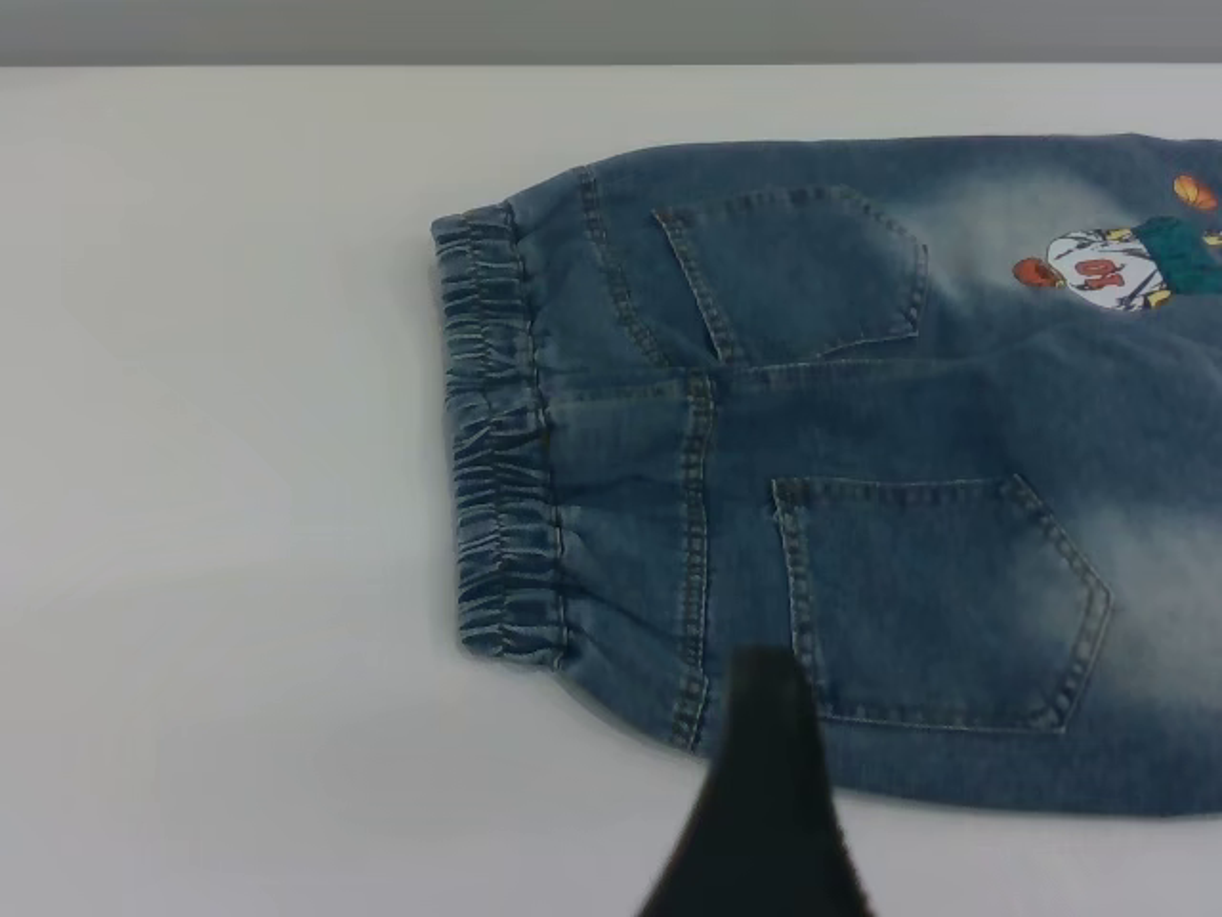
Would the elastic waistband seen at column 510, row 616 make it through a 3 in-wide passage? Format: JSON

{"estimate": true}

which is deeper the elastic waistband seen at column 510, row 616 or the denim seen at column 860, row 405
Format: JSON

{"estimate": "denim"}

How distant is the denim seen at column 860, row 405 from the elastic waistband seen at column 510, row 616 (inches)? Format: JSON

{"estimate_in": 7.6}

